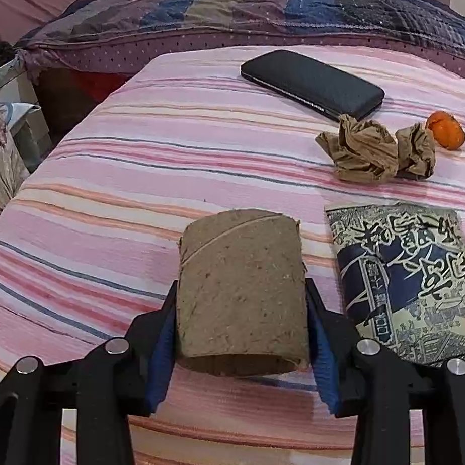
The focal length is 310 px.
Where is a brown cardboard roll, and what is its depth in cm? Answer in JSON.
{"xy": [241, 290], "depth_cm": 9.0}
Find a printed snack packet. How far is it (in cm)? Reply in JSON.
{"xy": [417, 284], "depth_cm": 14.0}
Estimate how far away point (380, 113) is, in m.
0.284
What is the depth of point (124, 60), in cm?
89.7
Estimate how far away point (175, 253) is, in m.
0.175
